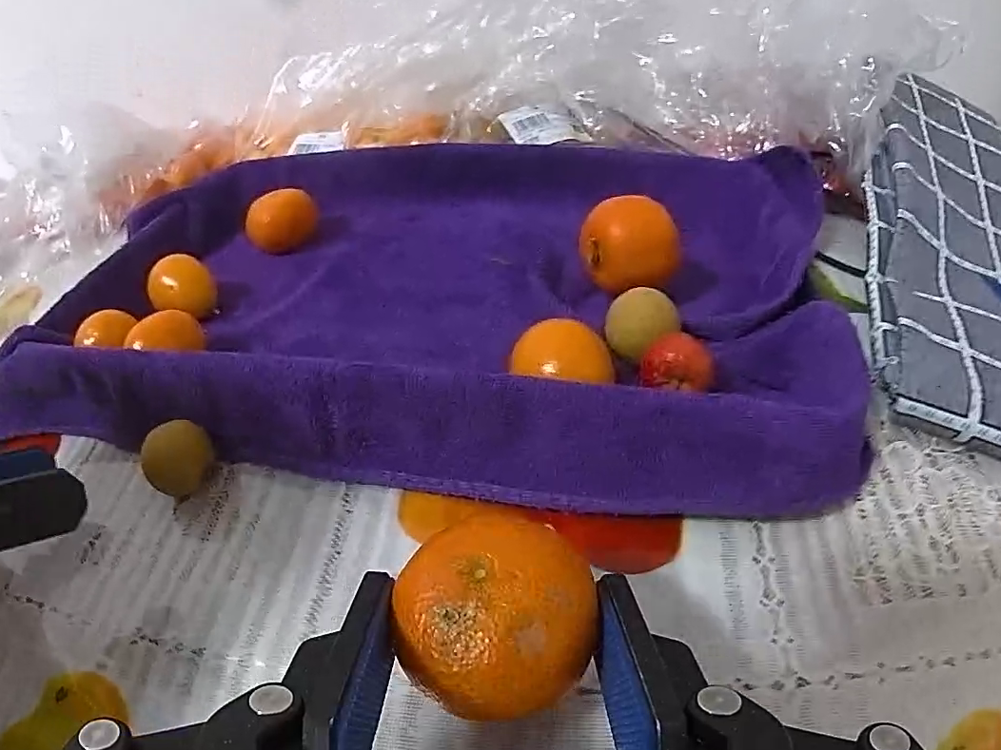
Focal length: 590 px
Q1. Of the big mandarin located at x=559, y=348 and the grey checked cushion, which one is farther from the camera?
(A) the big mandarin
(B) the grey checked cushion
A1. (B)

Q2. Width across the bigger orange located at x=496, y=614, please.
(A) 3.8 centimetres
(B) 1.8 centimetres
A2. (A)

Q3. Pick the nearer of the purple cloth and the bigger orange located at x=496, y=614.
(A) the purple cloth
(B) the bigger orange
A3. (B)

Q4. How far would I have to move to get from the big mandarin located at x=559, y=348 to the purple cloth located at x=317, y=336 in a straight line?
(A) 11.2 centimetres
(B) 17.0 centimetres
A4. (A)

